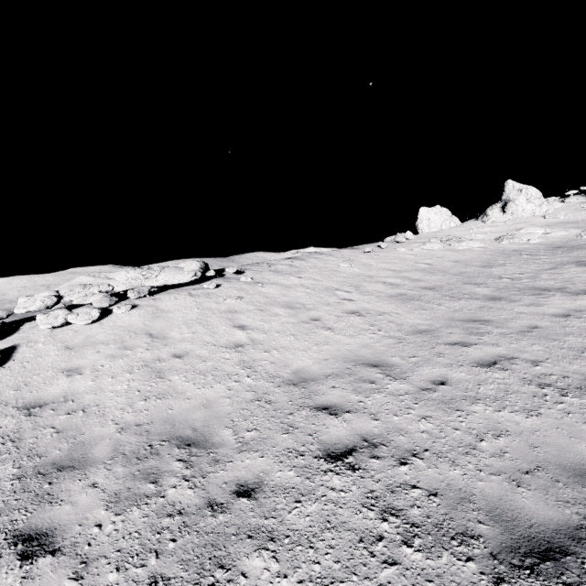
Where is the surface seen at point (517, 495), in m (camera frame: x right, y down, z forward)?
(2.61, 2.36, 3.41)

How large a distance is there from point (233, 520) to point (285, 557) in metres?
0.73

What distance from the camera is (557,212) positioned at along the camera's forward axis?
61.4 feet

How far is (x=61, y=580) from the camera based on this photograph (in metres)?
2.86

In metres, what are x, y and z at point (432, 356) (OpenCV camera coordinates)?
(3.24, 1.48, 6.81)

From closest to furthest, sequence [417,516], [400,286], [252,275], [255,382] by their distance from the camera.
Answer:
[417,516], [255,382], [400,286], [252,275]

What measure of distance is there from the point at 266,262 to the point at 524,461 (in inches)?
564

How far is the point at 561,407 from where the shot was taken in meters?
4.77

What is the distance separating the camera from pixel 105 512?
3.56m

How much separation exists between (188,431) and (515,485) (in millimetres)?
4647

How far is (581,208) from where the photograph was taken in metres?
18.9

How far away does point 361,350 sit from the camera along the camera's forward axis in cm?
752

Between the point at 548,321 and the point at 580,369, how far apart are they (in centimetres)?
282

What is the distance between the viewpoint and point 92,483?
13.0ft

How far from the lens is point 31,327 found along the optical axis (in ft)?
28.8

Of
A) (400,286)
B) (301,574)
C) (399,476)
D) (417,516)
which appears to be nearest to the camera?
(301,574)

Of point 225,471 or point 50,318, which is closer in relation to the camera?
point 225,471

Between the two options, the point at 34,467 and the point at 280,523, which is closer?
the point at 280,523

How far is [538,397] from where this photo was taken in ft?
16.6

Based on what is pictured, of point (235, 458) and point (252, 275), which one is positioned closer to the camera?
point (235, 458)

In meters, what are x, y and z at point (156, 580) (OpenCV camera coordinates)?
(-1.33, 2.80, 2.86)

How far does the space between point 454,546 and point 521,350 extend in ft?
17.5

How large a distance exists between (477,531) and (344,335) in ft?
17.7
